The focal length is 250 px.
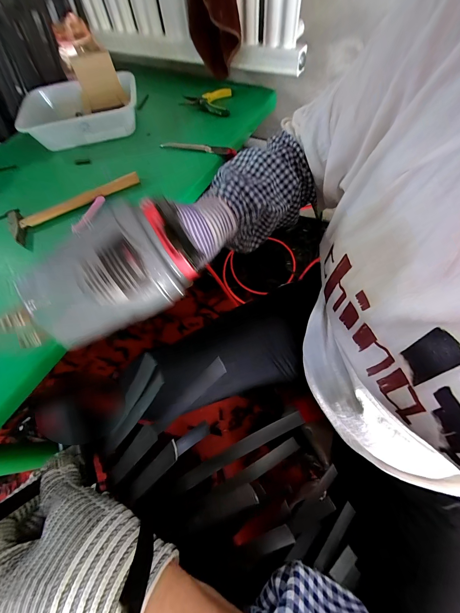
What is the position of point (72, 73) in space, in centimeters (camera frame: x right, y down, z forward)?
(-39.7, -58.8, 62.6)

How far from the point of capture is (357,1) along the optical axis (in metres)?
0.52

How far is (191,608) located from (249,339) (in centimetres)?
28.8

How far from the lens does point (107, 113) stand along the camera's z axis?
0.54 meters

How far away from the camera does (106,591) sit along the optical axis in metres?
0.12

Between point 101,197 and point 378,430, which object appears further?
point 101,197

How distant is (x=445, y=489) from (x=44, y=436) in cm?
99.4

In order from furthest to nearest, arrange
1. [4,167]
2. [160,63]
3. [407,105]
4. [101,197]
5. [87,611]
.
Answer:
[160,63], [4,167], [101,197], [407,105], [87,611]

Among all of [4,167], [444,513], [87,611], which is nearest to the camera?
[87,611]

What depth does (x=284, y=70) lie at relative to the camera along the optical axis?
608 millimetres

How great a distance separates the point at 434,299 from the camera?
176 mm

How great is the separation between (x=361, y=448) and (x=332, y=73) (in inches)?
32.50

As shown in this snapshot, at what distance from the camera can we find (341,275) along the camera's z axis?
0.26 m

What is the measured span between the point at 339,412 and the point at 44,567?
1.050ft

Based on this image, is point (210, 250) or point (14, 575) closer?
point (14, 575)

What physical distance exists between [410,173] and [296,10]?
65.7 cm

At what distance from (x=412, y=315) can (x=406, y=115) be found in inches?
5.89

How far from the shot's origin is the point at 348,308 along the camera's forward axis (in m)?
0.26

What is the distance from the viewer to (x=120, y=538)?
0.454ft

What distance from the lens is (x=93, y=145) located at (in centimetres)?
60.6

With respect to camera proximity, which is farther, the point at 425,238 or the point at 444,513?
the point at 444,513

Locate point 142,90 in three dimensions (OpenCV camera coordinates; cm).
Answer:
(-22.7, -56.2, 64.6)

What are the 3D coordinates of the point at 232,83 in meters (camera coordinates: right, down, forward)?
(0.007, -0.598, 0.664)
